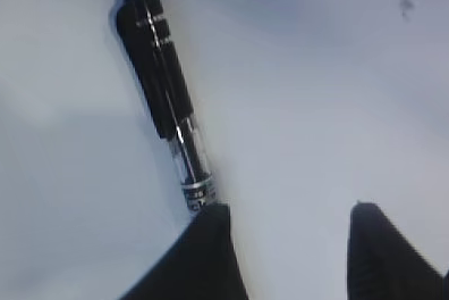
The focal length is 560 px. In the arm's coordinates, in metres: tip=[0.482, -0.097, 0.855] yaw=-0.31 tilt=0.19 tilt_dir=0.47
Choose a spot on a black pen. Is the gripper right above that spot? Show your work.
Black pen: pixel (167, 89)
Where the gripper would land: (257, 128)
Gap right in the picture ≈ -0.031 m
Gap up in the picture ≈ 0.017 m
Picture right, in the arm's axes = (cos(yaw), sin(yaw)) = (cos(-0.31), sin(-0.31)) = (0.952, -0.305)
Picture up, in the arm's axes = (-sin(yaw), cos(yaw)) = (0.305, 0.952)
Move = gap right · picture right + gap up · picture up = -0.031 · (0.952, -0.305) + 0.017 · (0.305, 0.952) = (-0.024, 0.026) m
New position = tip + move = (0.482, -0.097) + (-0.024, 0.026) = (0.458, -0.071) m
Distance to move = √((-0.024)² + 0.026²) = 0.035 m
Lined up (within 0.02 m)? 0.035 ≥ 0.02, so no
